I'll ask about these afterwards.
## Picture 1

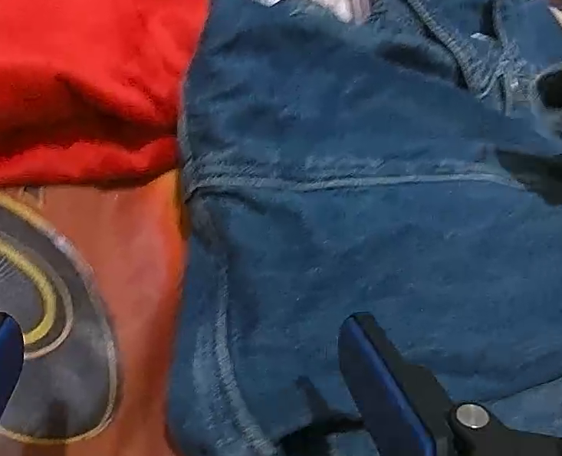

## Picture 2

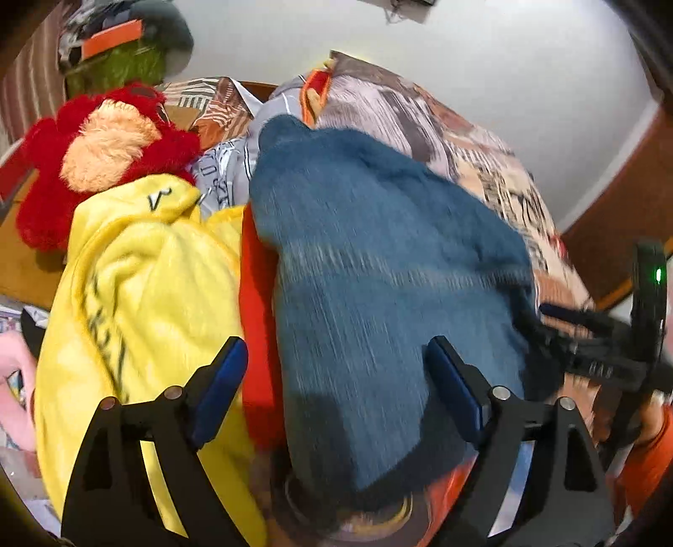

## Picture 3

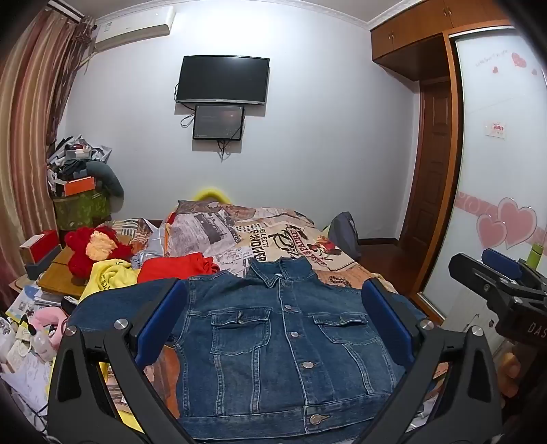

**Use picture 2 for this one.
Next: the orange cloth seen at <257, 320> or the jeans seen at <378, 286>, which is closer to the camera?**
the jeans

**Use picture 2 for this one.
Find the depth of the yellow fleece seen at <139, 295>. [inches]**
about 5.0 inches

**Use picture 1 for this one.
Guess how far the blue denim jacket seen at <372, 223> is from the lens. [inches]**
about 7.6 inches

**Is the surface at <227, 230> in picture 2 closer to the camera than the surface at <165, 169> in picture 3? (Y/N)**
Y

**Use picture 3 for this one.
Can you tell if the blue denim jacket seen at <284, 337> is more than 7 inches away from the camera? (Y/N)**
Y

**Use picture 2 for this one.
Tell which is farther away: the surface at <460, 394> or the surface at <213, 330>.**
the surface at <213, 330>

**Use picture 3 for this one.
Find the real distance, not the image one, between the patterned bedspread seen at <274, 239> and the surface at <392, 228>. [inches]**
about 78.6 inches

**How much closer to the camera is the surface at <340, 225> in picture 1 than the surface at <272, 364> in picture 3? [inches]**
3.0 inches

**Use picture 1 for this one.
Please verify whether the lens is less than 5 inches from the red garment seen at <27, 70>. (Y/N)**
N

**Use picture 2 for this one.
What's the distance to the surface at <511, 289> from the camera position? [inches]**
about 6.8 inches

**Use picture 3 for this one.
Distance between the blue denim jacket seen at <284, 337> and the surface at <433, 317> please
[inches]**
about 52.6 inches

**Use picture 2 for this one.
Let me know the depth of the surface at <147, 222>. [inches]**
about 6.0 inches

